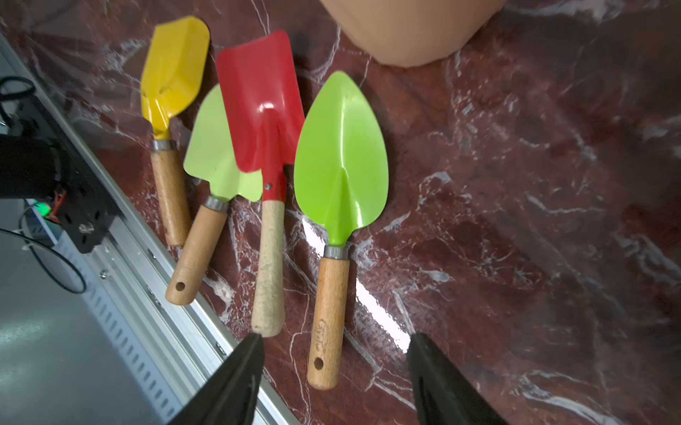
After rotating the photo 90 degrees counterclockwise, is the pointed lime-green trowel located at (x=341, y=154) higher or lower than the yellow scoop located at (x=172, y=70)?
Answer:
higher
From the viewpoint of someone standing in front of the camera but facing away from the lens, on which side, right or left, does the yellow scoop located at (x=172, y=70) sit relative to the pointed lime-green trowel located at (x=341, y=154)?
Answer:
left
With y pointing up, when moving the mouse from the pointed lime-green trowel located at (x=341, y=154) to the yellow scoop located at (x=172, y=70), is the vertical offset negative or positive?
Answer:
positive
